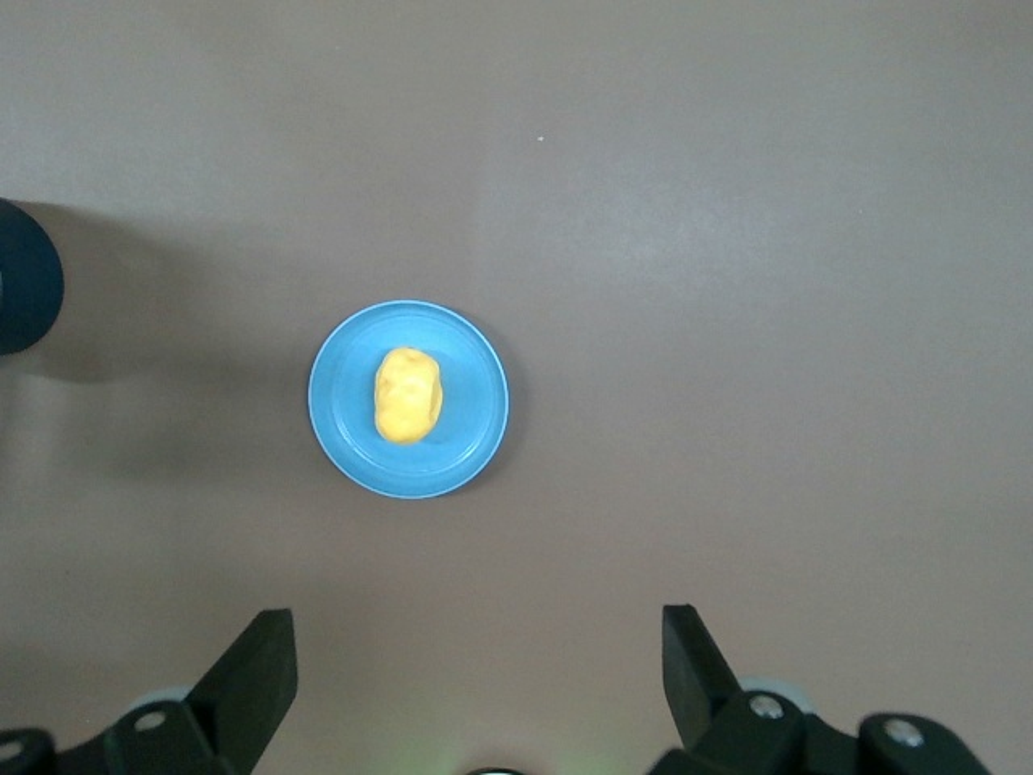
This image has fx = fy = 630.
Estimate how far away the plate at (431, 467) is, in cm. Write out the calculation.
Actual span ≈ 19.9 cm
Edge pixels: (309, 399), (507, 399)
Span in pixels = 507 − 309 = 198 px
Distance from the camera = focal length × actual span / span in pixels = 630 × 19.9 / 198 = 63.3 cm
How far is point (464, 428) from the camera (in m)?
0.639
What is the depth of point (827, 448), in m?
0.636
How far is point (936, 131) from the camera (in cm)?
58.4
